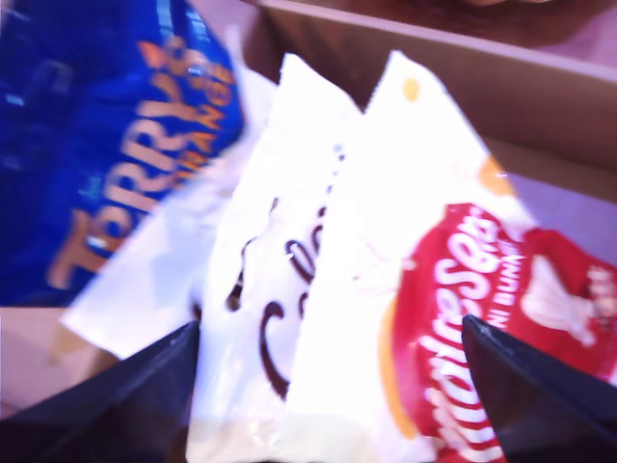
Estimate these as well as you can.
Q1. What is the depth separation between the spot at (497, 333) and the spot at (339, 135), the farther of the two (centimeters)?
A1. 2.4 centimetres

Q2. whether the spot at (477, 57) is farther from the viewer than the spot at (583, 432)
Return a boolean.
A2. true

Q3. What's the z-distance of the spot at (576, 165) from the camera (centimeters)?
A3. 21.4 centimetres

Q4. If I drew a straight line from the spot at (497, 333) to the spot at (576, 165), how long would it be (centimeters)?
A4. 14.0 centimetres

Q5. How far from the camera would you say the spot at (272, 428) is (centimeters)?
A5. 12.3 centimetres

